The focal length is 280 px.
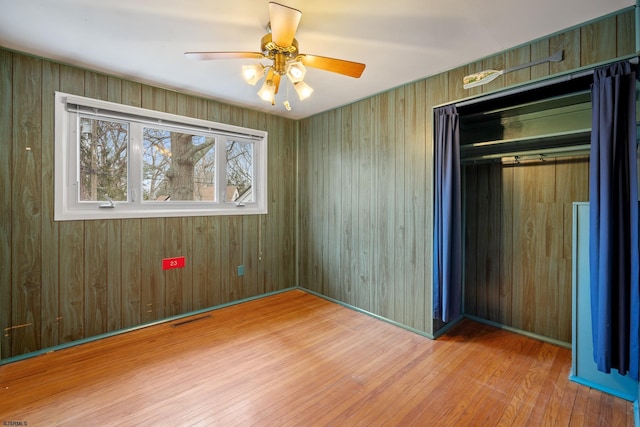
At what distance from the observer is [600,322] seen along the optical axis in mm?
1715

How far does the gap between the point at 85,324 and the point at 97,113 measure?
1859 mm

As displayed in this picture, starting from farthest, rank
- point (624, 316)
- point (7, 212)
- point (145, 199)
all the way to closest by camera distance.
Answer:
1. point (145, 199)
2. point (7, 212)
3. point (624, 316)

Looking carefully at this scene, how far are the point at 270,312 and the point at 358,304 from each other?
39.2 inches

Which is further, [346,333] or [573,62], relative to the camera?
[346,333]

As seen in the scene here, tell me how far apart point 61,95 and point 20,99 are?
253mm

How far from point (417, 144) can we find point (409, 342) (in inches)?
70.8

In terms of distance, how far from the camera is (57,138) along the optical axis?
2.35 metres

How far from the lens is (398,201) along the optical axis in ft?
9.34

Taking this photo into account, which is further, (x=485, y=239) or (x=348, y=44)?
(x=485, y=239)

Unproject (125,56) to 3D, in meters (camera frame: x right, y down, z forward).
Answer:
(-1.54, -1.24, 2.25)

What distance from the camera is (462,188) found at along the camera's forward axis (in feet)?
9.95

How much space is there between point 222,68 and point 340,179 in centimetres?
169

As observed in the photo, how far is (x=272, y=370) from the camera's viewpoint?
2105 mm

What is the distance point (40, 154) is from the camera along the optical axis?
2289mm

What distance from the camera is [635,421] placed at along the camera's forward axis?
1585 millimetres

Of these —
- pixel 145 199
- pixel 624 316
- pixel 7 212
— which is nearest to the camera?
pixel 624 316

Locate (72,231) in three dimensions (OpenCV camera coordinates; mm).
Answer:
(-2112, 154, 2432)

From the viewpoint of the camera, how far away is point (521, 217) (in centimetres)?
267

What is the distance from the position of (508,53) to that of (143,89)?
3178 millimetres

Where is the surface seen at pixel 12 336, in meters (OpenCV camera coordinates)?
(-2.37, 0.95, 2.20)

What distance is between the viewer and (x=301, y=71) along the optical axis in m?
1.79

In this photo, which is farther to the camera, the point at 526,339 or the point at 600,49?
the point at 526,339
